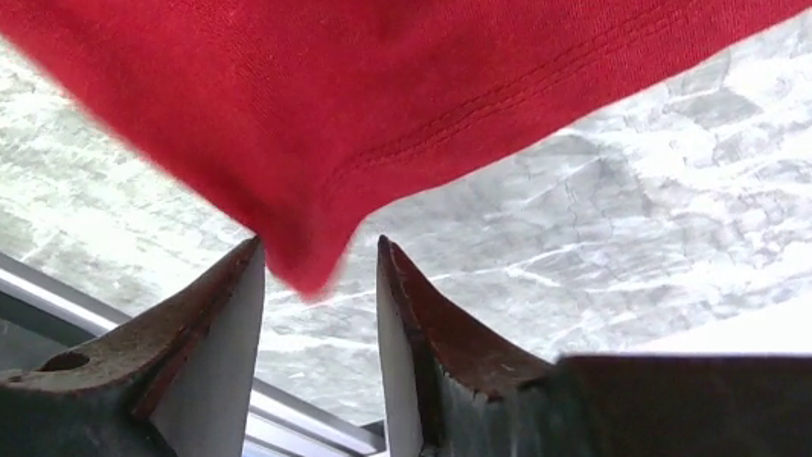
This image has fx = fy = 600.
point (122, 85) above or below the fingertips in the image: above
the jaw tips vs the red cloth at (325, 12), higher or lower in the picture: lower
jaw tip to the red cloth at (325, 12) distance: 58 millimetres
